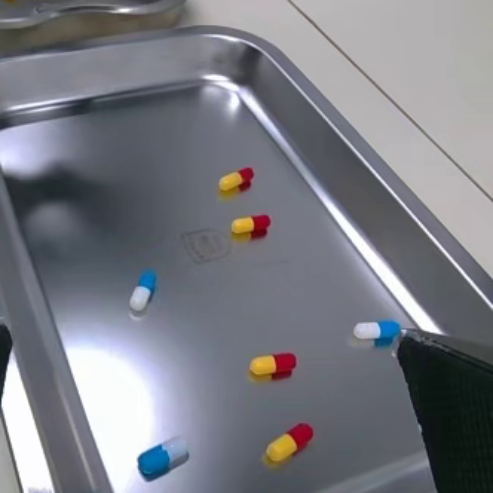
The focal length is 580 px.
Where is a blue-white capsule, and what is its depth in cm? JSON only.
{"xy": [377, 328], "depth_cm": 25.1}
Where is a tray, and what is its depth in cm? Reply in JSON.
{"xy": [83, 156], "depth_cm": 31.2}
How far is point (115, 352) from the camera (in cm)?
24.1
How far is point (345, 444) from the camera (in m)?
0.222
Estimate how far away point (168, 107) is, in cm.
34.3
